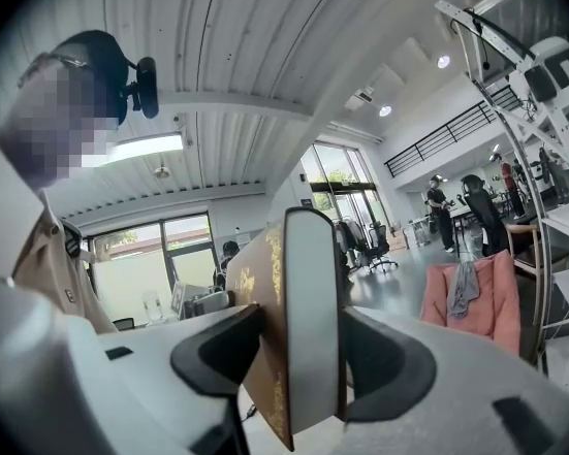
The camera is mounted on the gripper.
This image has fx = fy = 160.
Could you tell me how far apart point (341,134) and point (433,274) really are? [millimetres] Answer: Close to 6066 millimetres.
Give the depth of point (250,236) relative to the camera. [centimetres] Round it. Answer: I'd say 258 centimetres.
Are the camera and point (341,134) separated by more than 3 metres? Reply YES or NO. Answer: YES
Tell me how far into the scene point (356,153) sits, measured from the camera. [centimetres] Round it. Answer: The depth is 603 centimetres.
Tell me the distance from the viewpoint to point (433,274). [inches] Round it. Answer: About 34 inches.
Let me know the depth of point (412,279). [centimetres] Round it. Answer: 218 centimetres from the camera.
